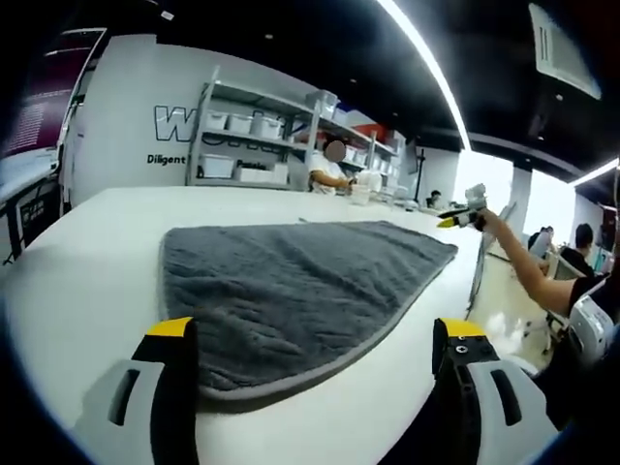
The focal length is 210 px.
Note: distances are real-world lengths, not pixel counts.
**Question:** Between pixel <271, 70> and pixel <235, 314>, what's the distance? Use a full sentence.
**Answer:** The direct distance between pixel <271, 70> and pixel <235, 314> works out to 11.6ft.

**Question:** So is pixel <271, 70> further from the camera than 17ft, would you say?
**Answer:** No

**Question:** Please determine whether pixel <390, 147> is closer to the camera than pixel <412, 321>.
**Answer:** No

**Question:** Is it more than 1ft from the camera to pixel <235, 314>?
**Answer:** No

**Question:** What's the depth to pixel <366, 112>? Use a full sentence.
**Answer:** Seen from the camera, pixel <366, 112> lies at a depth of 13.6ft.

